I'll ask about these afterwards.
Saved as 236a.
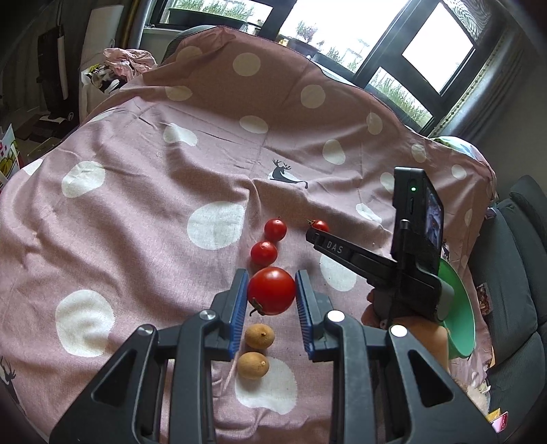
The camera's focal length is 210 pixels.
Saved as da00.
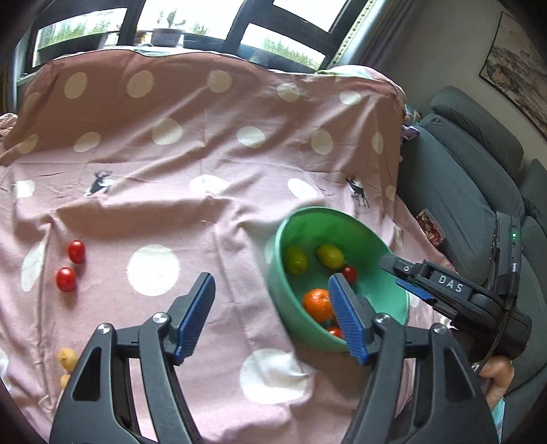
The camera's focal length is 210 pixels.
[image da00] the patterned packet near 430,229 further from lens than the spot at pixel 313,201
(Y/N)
Y

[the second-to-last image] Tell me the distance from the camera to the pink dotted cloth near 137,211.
roughly 198 mm

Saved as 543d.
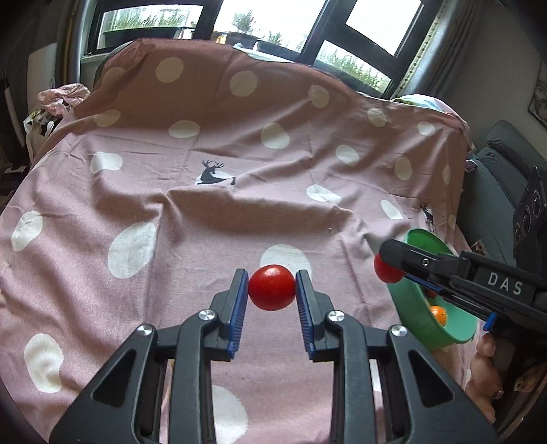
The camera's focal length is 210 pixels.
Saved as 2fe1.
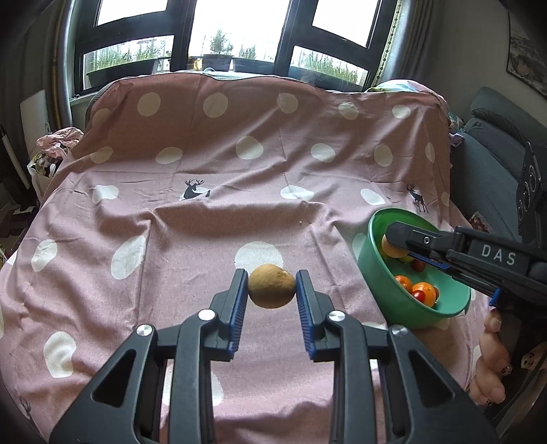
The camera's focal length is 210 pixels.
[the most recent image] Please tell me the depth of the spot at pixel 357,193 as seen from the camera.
roughly 454 mm

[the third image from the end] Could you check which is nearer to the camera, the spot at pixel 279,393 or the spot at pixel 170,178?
the spot at pixel 279,393

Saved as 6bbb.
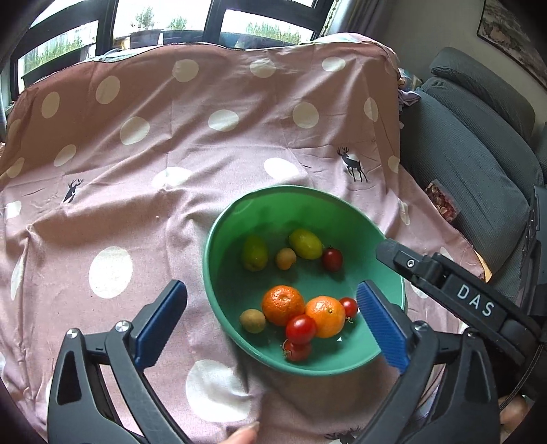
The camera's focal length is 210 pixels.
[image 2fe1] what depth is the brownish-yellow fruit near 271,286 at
roughly 109 mm

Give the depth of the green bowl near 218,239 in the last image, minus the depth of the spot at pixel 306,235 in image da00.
-124 mm

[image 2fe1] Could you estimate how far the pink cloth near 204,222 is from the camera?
roughly 295 mm

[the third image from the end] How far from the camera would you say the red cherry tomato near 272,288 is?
roughly 109 mm

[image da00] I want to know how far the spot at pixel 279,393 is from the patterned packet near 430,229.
roughly 625 mm

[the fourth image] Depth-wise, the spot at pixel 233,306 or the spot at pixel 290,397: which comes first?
the spot at pixel 233,306

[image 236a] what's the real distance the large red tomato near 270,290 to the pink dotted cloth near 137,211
roughly 181 mm

